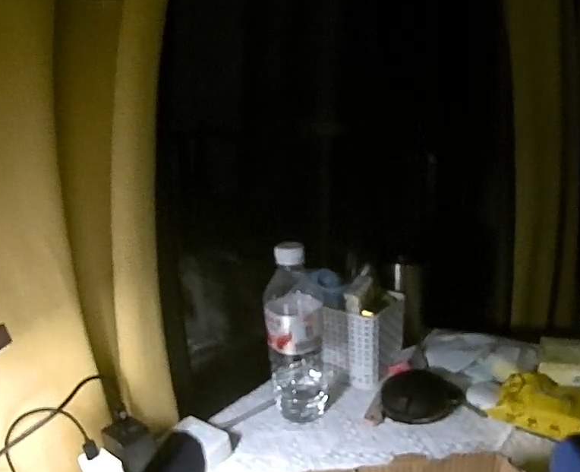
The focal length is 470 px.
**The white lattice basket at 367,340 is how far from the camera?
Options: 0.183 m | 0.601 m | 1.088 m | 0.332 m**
0.601 m

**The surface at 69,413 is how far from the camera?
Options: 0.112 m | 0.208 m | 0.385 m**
0.385 m

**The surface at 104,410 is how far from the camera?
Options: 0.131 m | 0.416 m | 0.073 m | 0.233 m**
0.416 m

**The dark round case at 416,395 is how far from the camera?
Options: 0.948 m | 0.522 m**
0.522 m

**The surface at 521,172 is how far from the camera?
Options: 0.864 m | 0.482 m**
0.864 m

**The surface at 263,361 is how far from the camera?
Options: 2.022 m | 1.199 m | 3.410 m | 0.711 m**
0.711 m

